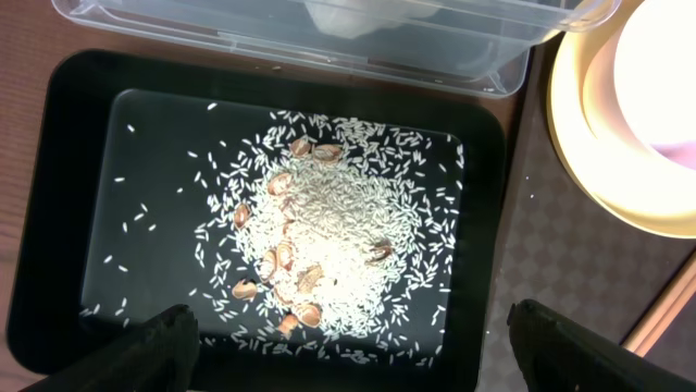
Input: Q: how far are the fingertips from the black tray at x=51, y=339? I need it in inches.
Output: 8.8 inches.
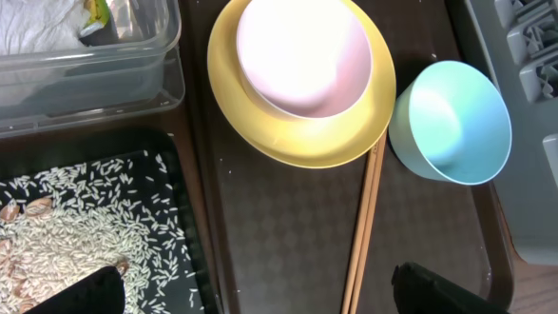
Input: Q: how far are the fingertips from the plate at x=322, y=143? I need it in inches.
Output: 8.6 inches.
